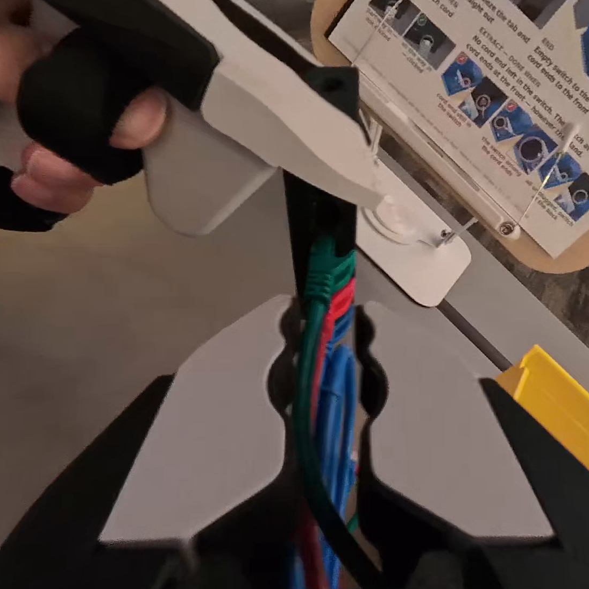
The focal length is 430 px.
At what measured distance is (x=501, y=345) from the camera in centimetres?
49.9

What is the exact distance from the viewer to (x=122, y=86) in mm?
114

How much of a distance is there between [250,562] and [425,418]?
0.132 feet

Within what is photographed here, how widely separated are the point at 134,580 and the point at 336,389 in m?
0.087

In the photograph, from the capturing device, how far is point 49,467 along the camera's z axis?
0.267 meters

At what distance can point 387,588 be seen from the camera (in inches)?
3.82

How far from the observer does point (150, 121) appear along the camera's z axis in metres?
0.121

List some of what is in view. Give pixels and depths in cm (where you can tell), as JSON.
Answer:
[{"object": "red cord", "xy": [338, 302]}, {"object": "switch", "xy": [321, 212], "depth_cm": 14.3}]

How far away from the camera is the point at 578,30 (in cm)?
32.9

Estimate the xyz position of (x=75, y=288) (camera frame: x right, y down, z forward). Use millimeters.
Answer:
(-156, 0, 339)

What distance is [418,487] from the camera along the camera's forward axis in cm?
6.7

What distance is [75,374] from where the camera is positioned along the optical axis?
0.997 feet

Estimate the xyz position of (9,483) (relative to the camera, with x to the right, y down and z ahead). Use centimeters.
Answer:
(-15.8, 11.0, 25.6)
